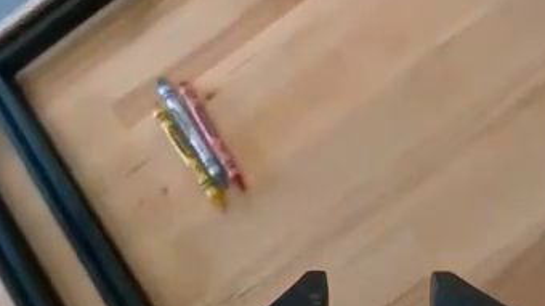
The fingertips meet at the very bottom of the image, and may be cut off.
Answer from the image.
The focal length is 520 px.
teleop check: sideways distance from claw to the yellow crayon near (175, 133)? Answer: 126 mm left
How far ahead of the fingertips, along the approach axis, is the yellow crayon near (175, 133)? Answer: 268 mm
